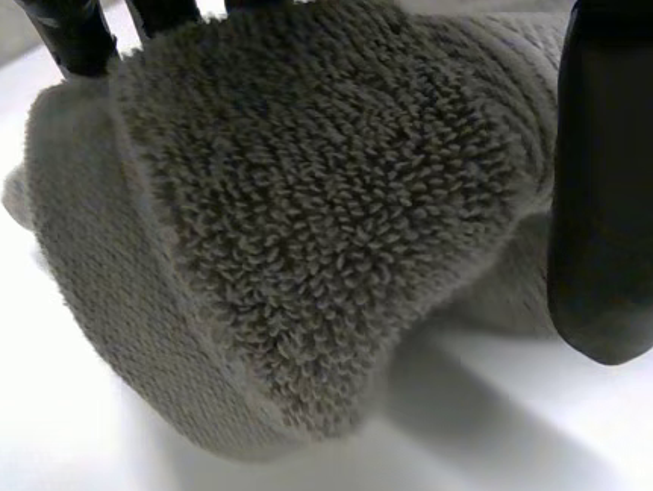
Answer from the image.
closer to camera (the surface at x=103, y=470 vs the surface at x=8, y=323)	the surface at x=103, y=470
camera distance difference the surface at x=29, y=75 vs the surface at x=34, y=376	0.318m
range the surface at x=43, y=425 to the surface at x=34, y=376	0.027m
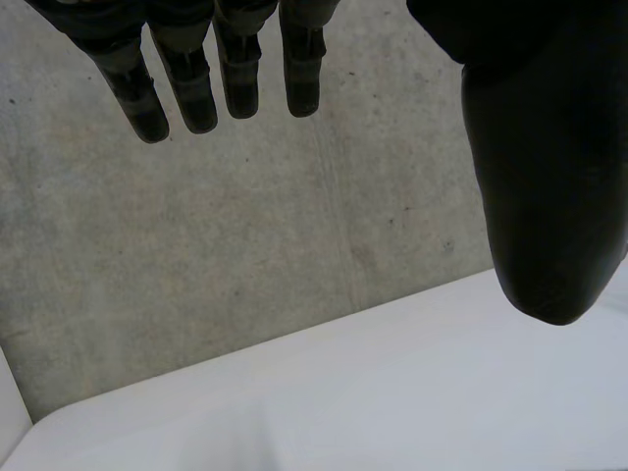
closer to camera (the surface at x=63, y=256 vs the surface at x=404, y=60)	the surface at x=63, y=256
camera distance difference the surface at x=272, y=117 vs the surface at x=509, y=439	0.278m
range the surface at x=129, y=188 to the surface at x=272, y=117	0.257m
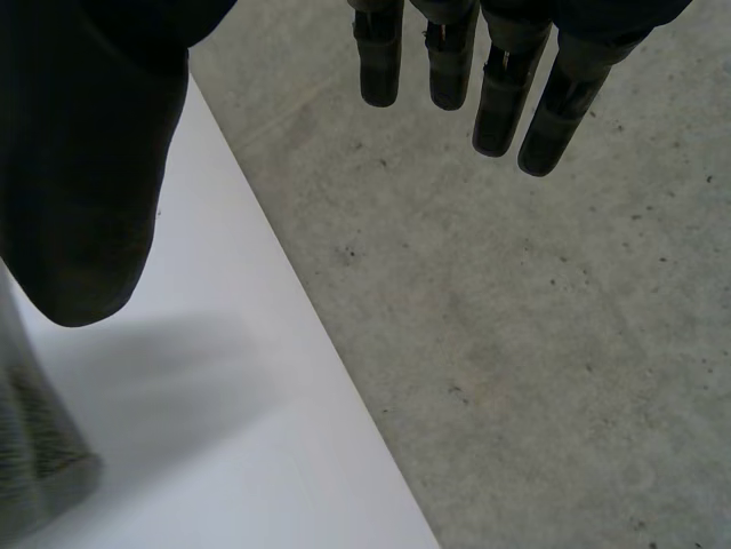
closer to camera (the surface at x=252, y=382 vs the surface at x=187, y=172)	the surface at x=252, y=382
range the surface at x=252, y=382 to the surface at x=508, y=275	0.303m
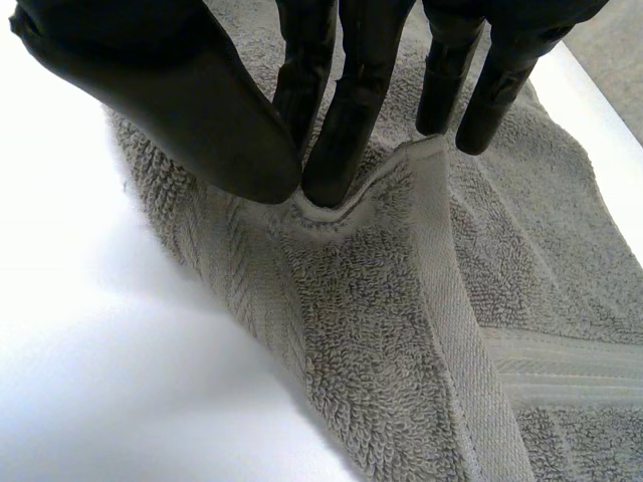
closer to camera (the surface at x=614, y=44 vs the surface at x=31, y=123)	the surface at x=31, y=123
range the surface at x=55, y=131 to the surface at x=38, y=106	0.012m
